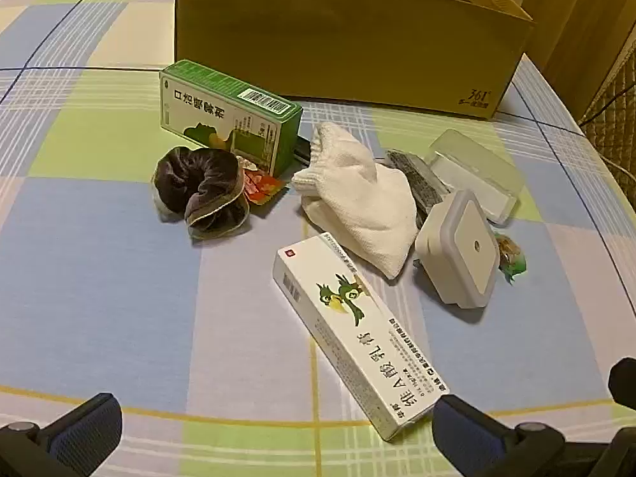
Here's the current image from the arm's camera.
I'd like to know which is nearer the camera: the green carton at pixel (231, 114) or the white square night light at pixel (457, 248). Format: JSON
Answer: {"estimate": "white square night light"}
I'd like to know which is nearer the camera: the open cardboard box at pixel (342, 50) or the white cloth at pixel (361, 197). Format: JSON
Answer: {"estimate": "white cloth"}
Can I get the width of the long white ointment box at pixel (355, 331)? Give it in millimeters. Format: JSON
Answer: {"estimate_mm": 44}
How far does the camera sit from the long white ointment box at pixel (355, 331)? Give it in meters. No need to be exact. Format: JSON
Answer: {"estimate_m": 0.26}
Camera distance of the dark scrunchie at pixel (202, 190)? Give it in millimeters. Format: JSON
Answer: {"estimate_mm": 292}
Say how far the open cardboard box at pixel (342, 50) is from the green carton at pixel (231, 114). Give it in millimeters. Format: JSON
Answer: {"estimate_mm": 133}
